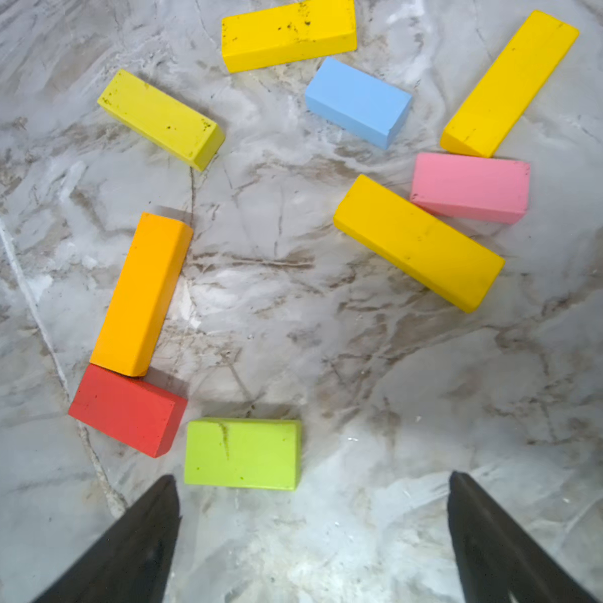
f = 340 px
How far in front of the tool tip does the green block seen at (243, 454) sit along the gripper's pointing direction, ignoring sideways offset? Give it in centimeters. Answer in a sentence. Only counting the approach direction, the green block seen at (243, 454) is forward of the fingertip plane by 6.1 centimeters.
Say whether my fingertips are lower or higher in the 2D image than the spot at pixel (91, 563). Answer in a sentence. The fingertips are higher in the 2D image.
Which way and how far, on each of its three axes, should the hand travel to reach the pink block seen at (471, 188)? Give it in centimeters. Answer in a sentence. The arm brings its fingertips to the pink block seen at (471, 188) by translating the gripper 8.3 centimeters right, 5.6 centimeters up and 12.7 centimeters forward.
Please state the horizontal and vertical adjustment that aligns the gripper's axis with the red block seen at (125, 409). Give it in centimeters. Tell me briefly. Go 10.7 centimeters left and 4.8 centimeters down.
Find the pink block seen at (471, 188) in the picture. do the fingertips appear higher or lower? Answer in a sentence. In the picture, the fingertips appear lower than the pink block seen at (471, 188).
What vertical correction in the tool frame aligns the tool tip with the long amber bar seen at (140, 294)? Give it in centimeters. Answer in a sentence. On the wrist cam picture, the long amber bar seen at (140, 294) is away from where the fingers aim, vertically, by 0.1 centimeters up.
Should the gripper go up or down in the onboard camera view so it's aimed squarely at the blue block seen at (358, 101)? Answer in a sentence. For the fingers to point right at the blue block seen at (358, 101), the wrist-cam view says move up.
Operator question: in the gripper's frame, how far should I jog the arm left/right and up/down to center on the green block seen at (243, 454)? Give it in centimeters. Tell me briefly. Go 3.8 centimeters left and 5.8 centimeters down.
